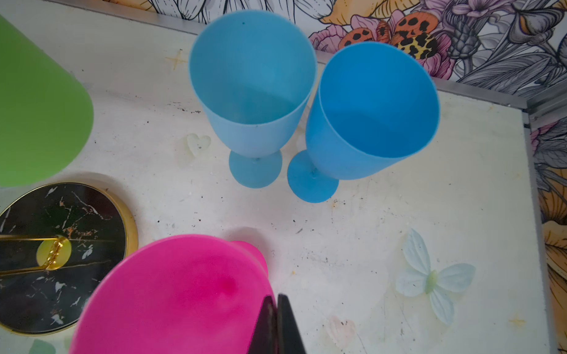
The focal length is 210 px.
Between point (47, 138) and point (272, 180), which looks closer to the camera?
point (47, 138)

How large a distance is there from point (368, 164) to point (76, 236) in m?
0.312

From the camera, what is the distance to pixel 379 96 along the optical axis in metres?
0.185

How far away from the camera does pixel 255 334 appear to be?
68 mm

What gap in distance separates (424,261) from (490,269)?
0.099 meters

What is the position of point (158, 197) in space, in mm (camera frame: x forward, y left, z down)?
(264, 165, 26)

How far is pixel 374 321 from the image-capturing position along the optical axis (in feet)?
0.841

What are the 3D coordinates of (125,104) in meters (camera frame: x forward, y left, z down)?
(0.294, 0.228, -0.097)

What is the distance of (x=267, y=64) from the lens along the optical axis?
0.589 feet

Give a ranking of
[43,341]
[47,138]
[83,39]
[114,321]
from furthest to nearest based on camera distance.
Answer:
[83,39]
[43,341]
[47,138]
[114,321]

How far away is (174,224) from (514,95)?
2.032 ft

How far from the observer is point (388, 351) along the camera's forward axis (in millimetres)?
249

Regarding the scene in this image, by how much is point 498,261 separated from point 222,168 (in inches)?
16.14

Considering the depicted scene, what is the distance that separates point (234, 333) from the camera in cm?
12.0

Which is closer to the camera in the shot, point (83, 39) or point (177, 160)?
point (177, 160)

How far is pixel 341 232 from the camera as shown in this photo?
0.925 ft

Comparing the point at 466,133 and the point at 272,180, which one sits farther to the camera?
the point at 466,133

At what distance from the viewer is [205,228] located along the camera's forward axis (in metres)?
0.261

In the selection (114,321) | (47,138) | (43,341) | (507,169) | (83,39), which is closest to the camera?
(114,321)

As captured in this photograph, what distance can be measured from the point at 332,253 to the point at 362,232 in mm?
51

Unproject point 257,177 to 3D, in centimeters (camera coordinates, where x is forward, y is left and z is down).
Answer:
(28.8, 3.8, 0.1)

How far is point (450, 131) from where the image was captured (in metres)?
0.349

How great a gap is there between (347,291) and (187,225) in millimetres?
222
